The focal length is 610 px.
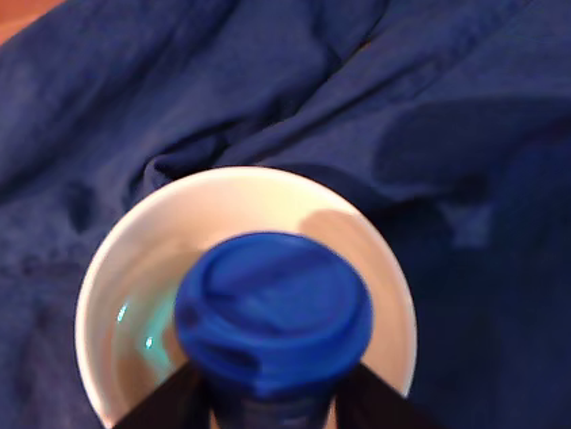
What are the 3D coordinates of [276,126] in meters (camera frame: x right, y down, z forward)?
(-0.003, -0.032, 0.221)

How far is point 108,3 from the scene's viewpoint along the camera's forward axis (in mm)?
217

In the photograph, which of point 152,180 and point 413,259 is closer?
point 152,180

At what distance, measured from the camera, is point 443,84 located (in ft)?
0.76

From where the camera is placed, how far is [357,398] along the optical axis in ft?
0.34

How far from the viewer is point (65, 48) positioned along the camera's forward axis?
209 mm

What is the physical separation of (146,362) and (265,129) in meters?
0.10

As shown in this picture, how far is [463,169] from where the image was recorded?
216 mm

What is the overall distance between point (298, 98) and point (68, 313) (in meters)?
0.12

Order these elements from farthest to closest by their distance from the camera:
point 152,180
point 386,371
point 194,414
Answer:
point 152,180 → point 386,371 → point 194,414

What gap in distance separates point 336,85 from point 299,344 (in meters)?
0.16

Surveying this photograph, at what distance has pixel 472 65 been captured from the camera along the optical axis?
9.34 inches

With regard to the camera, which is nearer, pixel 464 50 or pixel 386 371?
pixel 386 371

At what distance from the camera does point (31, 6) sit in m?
0.26

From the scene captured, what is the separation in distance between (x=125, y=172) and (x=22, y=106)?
0.04 metres

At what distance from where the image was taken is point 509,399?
0.745 ft

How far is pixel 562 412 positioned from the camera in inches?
9.02

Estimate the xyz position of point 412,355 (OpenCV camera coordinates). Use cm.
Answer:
(3.1, 3.4, 14.9)

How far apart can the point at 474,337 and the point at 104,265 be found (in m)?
0.15

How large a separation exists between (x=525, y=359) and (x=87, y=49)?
19.6cm

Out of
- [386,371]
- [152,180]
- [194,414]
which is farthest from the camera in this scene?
[152,180]

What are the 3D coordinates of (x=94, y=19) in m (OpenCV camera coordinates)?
(-0.068, -0.069, 0.215)

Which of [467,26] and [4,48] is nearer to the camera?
[4,48]
